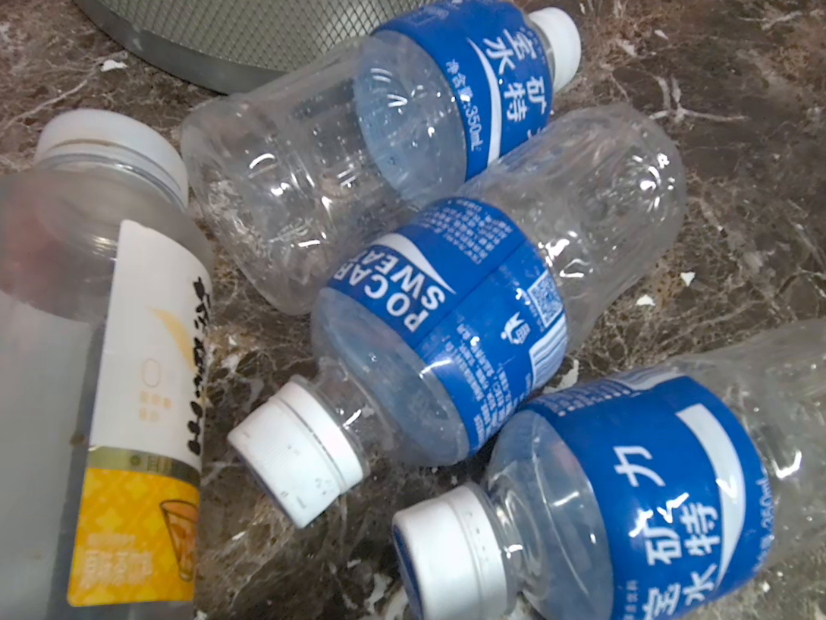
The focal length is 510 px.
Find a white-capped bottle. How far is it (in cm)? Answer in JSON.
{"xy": [320, 155], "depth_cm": 14.5}
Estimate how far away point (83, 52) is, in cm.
21.2
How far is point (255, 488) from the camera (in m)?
0.16
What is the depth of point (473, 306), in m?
0.13
